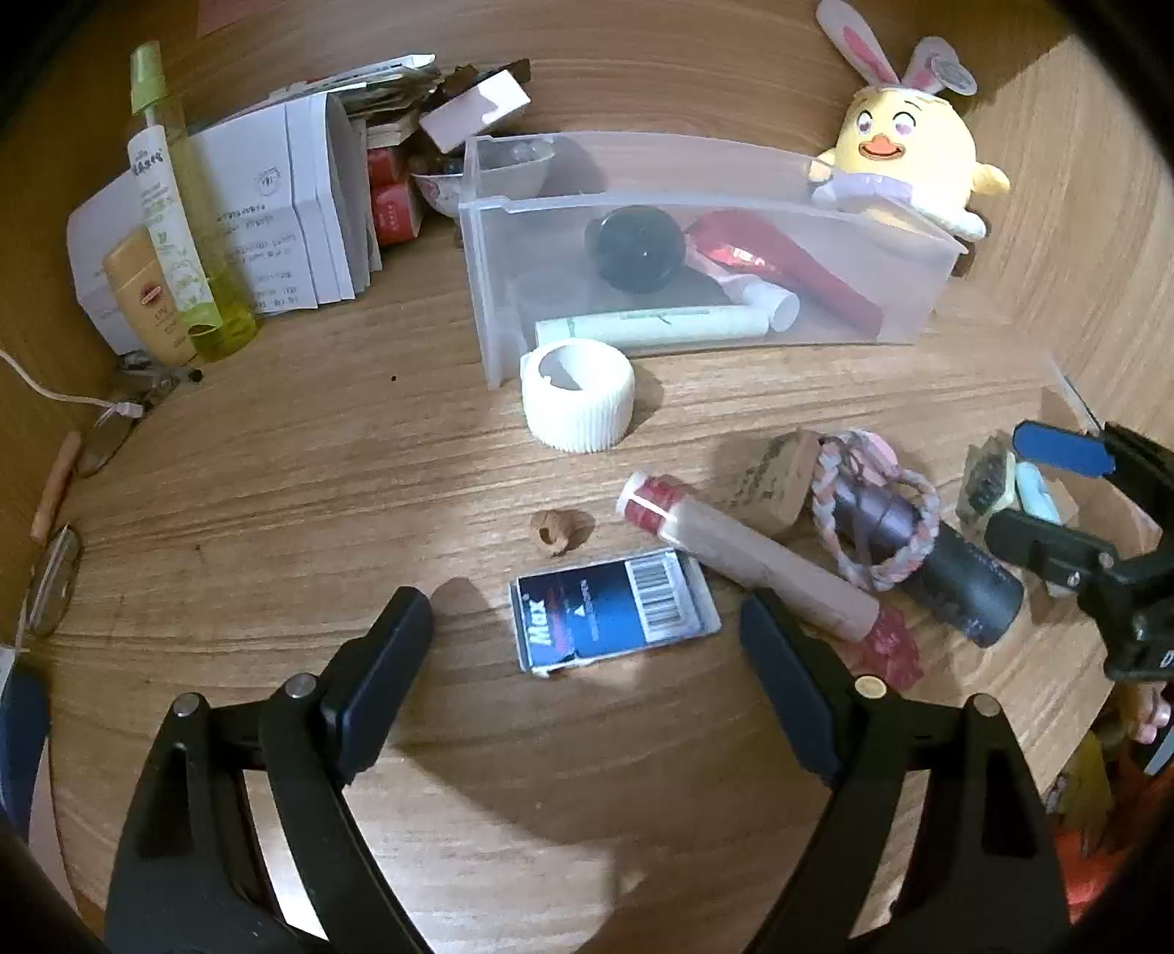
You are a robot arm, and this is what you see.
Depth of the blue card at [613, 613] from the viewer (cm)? 11.4 cm
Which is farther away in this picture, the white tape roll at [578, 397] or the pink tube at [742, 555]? the white tape roll
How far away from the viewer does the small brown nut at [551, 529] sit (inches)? 5.1 in
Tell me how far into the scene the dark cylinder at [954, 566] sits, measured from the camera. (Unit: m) 0.101 m
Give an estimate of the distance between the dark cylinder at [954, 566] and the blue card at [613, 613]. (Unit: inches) 4.2 in
